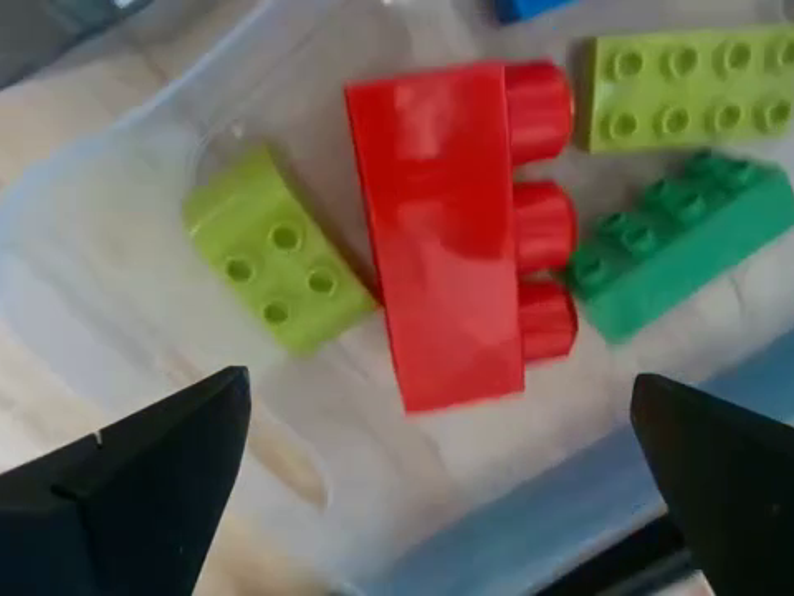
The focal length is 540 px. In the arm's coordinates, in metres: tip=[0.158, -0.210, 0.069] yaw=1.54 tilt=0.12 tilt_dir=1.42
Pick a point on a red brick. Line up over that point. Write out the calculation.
Red brick: at (442, 249)
Going straight down, the gripper lands at: (414, 313)
Error right in the image ≈ 0.007 m
Error up in the image ≈ 0.018 m
Image right, in the arm's axes = (cos(yaw), sin(yaw)) = (cos(1.54), sin(1.54)) = (0.031, 1.000)
Image up, in the arm's axes = (-sin(yaw), cos(yaw)) = (-1.000, 0.031)
Move = error right × image right + error up × image up = 0.007 × (0.031, 1.000) + 0.018 × (-1.000, 0.031) = (-0.018, 0.008) m
Target = tip + move = (0.158, -0.210) + (-0.018, 0.008) = (0.140, -0.202) m
Distance to move = √((-0.018)² + 0.008²) = 0.01970 m
Lined up already (within 0.02 m)? 0.01970 < 0.02, so yes
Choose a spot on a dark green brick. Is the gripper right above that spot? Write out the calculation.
Dark green brick: at (685, 240)
Going straight down, the gripper lands at: (414, 313)
Error right in the image ≈ 0.079 m
Error up in the image ≈ 0.017 m
Image right, in the arm's axes = (cos(yaw), sin(yaw)) = (cos(1.54), sin(1.54)) = (0.031, 1.000)
Image up, in the arm's axes = (-sin(yaw), cos(yaw)) = (-1.000, 0.031)
Move = error right × image right + error up × image up = 0.079 × (0.031, 1.000) + 0.017 × (-1.000, 0.031) = (-0.015, 0.080) m
Target = tip + move = (0.158, -0.210) + (-0.015, 0.080) = (0.143, -0.130) m
Distance to move = √((-0.015)² + 0.080²) = 0.081 m
Lined up (within 0.02 m)? 0.081 ≥ 0.02, so no
